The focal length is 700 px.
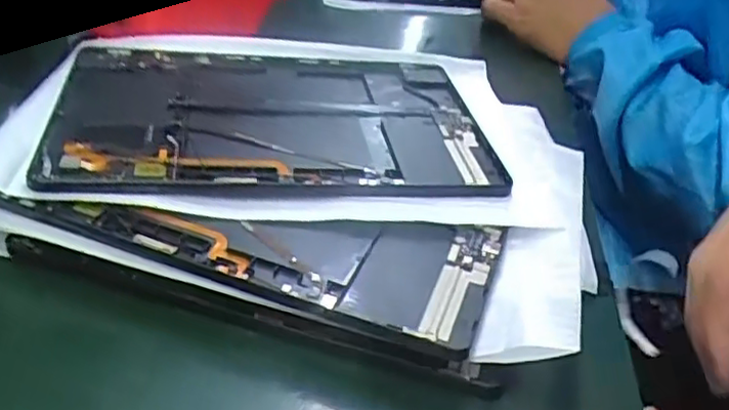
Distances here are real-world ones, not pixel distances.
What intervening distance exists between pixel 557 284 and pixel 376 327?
0.289ft

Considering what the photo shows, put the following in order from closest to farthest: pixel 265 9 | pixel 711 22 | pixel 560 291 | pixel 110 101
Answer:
pixel 560 291 < pixel 110 101 < pixel 711 22 < pixel 265 9

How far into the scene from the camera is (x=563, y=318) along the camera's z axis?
0.282 metres

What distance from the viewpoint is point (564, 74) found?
0.590 m

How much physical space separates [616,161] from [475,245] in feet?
0.914

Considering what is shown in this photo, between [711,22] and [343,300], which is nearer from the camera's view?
[343,300]

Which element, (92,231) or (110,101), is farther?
(110,101)

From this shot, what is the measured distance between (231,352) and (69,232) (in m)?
0.088

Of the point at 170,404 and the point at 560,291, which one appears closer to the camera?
the point at 170,404

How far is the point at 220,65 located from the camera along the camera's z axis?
1.396ft

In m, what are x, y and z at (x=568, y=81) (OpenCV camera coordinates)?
(0.172, -0.104, 0.588)

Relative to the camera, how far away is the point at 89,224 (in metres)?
0.308

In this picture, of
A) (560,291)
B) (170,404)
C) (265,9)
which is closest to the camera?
(170,404)

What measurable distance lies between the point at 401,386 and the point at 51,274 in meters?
0.169

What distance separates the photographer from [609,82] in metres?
0.562

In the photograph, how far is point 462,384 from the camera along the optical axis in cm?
28.7

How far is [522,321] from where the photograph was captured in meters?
0.285

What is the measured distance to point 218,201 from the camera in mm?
327

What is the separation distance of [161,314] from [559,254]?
18.5 centimetres

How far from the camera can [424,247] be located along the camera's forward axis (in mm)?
334

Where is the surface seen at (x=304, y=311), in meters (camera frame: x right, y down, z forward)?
(-0.024, 0.043, 0.282)

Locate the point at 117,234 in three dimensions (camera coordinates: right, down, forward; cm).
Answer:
(-10.8, 1.3, 30.4)
